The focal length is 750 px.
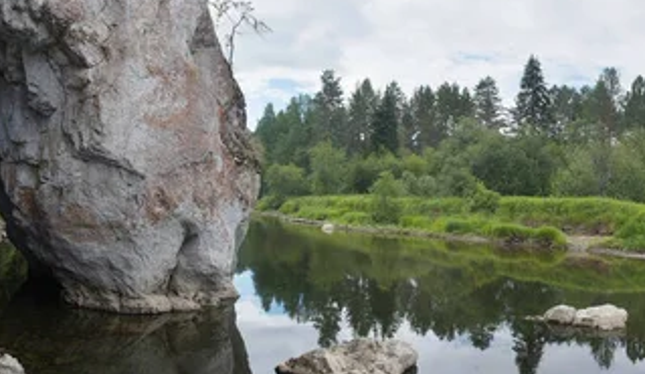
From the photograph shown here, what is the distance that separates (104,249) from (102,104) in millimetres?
4097

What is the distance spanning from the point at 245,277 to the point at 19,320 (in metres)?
13.1

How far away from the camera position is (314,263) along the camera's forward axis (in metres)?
37.2

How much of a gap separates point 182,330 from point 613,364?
35.4 ft

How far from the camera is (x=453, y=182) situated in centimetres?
6226

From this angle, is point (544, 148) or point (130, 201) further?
point (544, 148)

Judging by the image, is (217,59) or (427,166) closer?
(217,59)

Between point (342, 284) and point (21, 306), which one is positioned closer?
point (21, 306)

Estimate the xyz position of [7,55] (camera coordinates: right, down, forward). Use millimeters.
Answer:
(-8113, -3380, 18979)

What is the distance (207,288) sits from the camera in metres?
22.7

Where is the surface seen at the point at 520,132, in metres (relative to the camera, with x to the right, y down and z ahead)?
(18.31, -5.08, 69.50)

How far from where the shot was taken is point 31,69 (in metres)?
19.0

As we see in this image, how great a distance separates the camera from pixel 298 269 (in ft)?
114

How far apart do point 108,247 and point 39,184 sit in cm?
251

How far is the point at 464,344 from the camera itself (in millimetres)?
20307

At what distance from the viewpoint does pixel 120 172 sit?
774 inches

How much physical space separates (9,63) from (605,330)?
1814 cm

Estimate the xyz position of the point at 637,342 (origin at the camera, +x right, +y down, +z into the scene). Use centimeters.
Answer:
(867, 427, 2094)

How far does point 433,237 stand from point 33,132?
1480 inches

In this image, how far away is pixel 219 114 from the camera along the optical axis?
22983 mm

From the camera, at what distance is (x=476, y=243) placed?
4950 centimetres

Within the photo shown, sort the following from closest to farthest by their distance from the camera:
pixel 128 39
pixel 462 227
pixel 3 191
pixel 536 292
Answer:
pixel 128 39 → pixel 3 191 → pixel 536 292 → pixel 462 227

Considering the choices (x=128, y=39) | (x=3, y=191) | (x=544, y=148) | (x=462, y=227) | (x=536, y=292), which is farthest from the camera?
(x=544, y=148)
